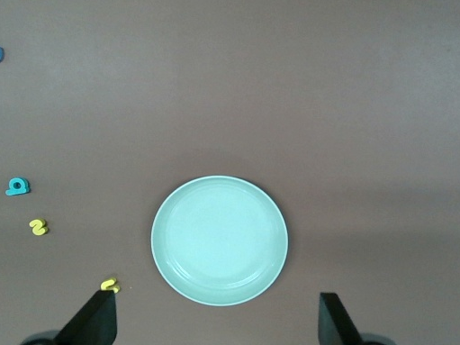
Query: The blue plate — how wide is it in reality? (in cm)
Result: 19.7
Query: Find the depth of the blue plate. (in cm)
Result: 52.2
